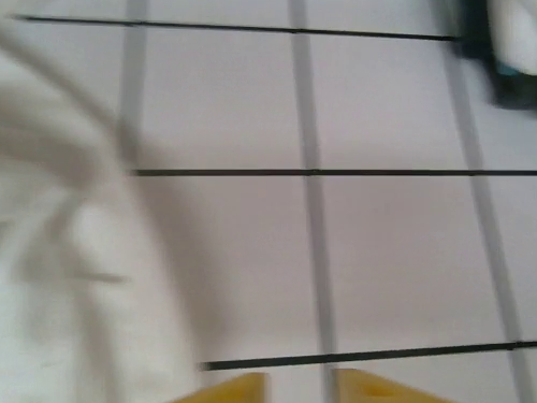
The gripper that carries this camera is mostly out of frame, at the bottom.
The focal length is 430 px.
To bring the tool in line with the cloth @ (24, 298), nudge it left.
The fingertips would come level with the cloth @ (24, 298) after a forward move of 91mm.
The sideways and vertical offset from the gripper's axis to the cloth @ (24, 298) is 125mm to the left and 39mm down.
